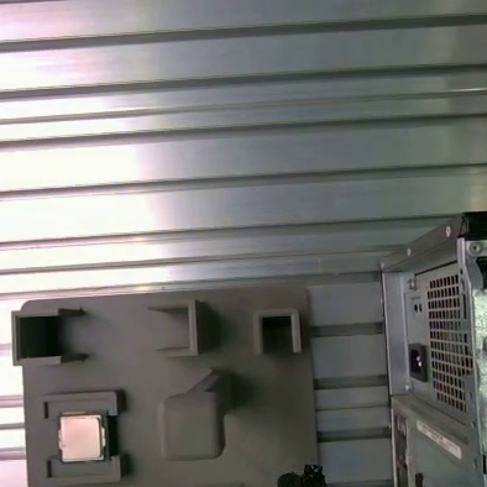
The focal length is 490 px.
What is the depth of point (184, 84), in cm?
38.7
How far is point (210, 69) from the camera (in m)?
0.386
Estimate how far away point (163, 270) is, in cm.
38.0
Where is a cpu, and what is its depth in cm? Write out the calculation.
Location: (82, 435)
Edges: (81, 413), (83, 461)
Apparent span = √((83 − 81)² + (461 − 413)²) = 48 px
True span ≈ 3.5 cm
Distance from the camera = focal length × true span / apparent span = 490 × 3.5 / 48 = 35.7 cm
